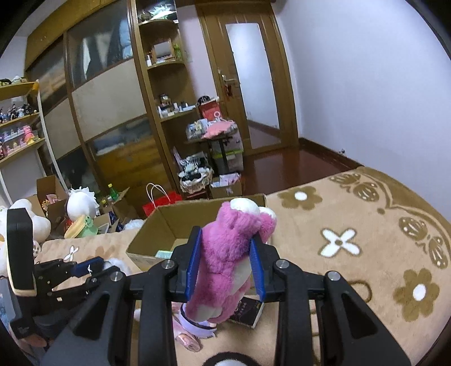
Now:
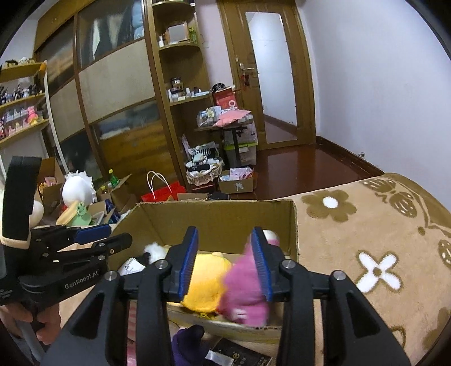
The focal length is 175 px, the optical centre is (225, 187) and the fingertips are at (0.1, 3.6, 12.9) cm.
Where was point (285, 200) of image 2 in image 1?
[259, 195]
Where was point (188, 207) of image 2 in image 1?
[194, 206]
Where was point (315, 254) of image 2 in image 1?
[287, 233]
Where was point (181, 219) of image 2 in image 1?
[188, 219]
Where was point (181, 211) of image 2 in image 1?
[188, 211]
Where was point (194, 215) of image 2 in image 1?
[198, 214]
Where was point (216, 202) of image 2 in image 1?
[216, 199]
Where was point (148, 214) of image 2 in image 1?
[164, 215]
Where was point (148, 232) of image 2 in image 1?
[162, 232]
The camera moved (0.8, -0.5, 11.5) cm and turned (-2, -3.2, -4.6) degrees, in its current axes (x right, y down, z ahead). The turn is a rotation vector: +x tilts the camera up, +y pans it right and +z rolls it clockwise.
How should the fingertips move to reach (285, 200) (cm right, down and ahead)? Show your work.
Same point in image 1: (259, 195)
Lens distortion: too large to triangulate
Estimated depth ≈ 19.0 cm
Right of the camera ≈ 6.9 cm
Down from the camera ≈ 1.5 cm
Offset = (right, down, depth) - fingertips = (6.9, 1.5, 19.0) - (0.1, 3.6, 12.9) = (6.8, -2.1, 6.1) cm
Would closing now pinch that exact spot? no
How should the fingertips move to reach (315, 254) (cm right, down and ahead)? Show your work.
Same point in image 1: (287, 233)
Lens distortion: too large to triangulate
Estimated depth ≈ 23.1 cm
Right of the camera ≈ 14.0 cm
Down from the camera ≈ 10.6 cm
Offset = (right, down, depth) - fingertips = (14.0, 10.6, 23.1) - (0.1, 3.6, 12.9) = (13.9, 7.0, 10.2) cm
Would closing now pinch that exact spot? no
